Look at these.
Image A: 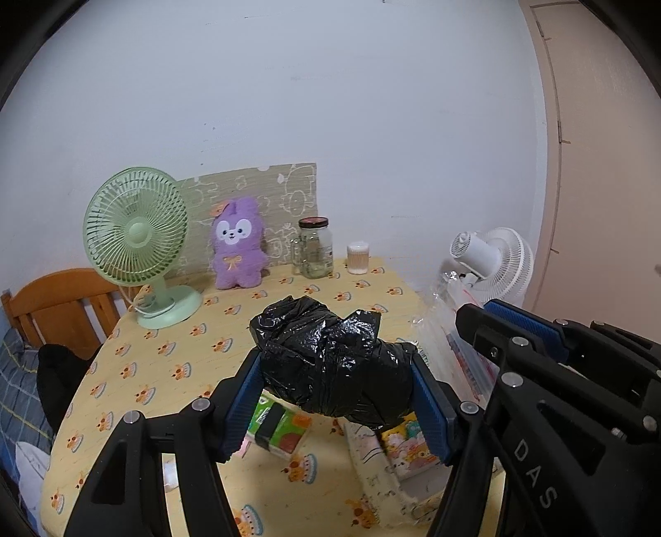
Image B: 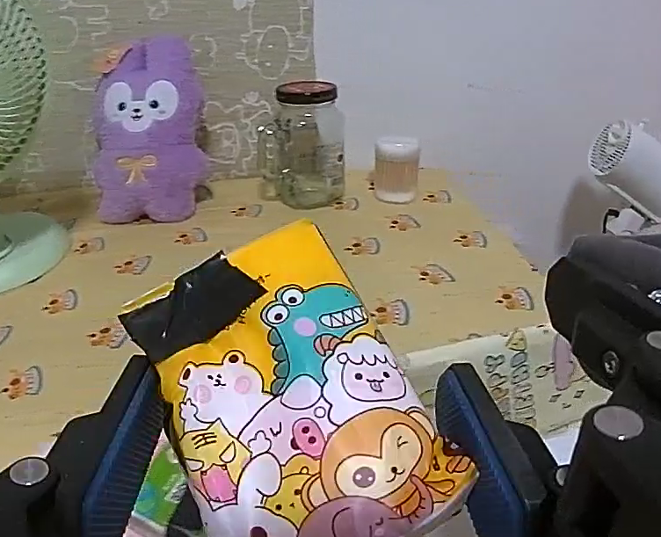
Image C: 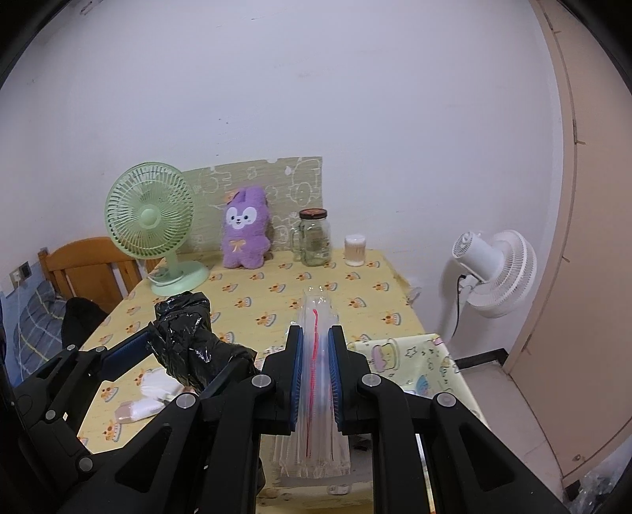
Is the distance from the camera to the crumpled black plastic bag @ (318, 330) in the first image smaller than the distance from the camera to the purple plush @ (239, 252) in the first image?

Yes.

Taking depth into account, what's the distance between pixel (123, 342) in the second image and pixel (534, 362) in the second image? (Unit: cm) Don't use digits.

Thirty-one centimetres.

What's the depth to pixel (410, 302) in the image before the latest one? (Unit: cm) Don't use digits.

Forty-seven centimetres.

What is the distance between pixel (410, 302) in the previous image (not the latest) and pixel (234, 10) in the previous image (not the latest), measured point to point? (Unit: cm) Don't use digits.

Forty-three centimetres.

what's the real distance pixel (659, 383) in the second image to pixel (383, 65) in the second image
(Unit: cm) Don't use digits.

Sixty-nine centimetres.

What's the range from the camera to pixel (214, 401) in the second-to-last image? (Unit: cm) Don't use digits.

Ten centimetres.

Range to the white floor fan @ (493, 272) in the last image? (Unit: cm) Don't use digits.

Fifty-seven centimetres.

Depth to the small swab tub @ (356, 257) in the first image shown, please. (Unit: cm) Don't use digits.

Sixty-three centimetres.

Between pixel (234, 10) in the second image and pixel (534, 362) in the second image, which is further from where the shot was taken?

Pixel (234, 10) in the second image.

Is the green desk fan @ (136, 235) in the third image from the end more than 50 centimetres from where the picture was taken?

No.

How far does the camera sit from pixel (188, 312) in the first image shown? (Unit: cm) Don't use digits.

Forty-nine centimetres.

